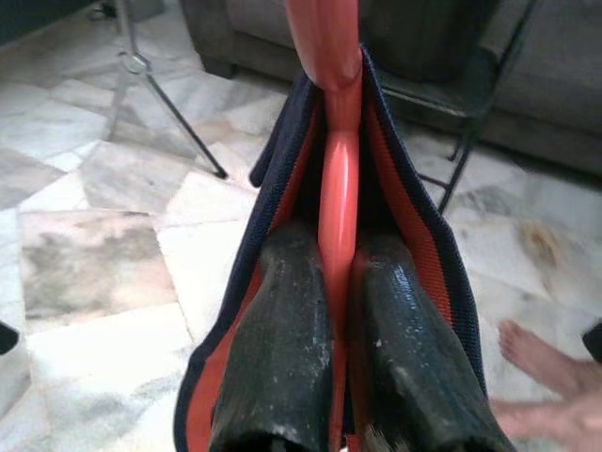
Weighing point 55,278 against point 571,268 for camera distance, the nearer is point 55,278.
Weighing point 172,293 against point 222,159 for camera distance, the nearer is point 172,293.
Weighing point 116,383 against point 528,224 for camera distance, the nearer is point 116,383.
From where the picture was taken, point 360,49 is about 0.084 meters away.
From point 55,278 to point 116,383 it is 0.286 meters.
